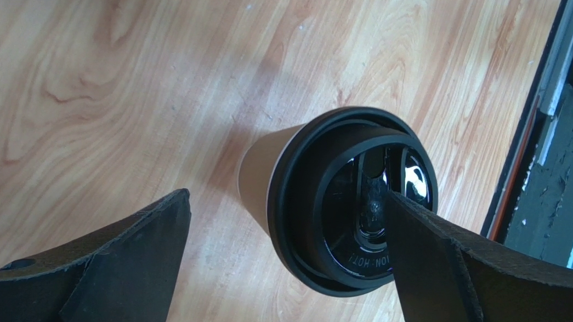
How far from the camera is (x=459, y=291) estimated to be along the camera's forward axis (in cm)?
8.3

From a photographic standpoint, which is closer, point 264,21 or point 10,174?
point 10,174

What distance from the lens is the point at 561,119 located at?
1.297 ft

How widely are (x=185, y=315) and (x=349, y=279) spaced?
0.14 metres

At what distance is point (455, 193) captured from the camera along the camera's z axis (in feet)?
1.10

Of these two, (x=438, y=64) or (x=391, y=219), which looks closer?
(x=391, y=219)

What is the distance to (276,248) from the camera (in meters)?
0.15

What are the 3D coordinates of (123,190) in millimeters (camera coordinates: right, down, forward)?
(-98, 18, 212)

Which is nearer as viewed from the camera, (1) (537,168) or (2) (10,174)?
(2) (10,174)

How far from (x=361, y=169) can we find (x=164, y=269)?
83 mm

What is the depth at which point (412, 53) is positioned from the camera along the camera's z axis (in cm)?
29.9

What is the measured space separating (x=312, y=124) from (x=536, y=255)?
1.224 ft

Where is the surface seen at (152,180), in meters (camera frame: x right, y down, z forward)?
(-0.083, 0.012, 0.219)

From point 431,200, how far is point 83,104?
0.631ft

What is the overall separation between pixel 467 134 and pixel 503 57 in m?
0.09

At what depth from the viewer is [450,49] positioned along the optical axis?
0.32 m

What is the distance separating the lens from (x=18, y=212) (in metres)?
0.19

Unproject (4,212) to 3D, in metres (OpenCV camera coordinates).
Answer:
(-0.150, 0.027, 0.188)

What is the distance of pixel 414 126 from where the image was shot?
12.04 inches

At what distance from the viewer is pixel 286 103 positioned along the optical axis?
0.25 meters

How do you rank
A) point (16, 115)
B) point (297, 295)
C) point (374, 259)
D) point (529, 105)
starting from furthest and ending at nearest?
point (529, 105)
point (297, 295)
point (16, 115)
point (374, 259)

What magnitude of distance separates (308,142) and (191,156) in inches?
4.16

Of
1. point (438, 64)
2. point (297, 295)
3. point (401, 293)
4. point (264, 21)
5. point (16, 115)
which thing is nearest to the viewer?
point (401, 293)
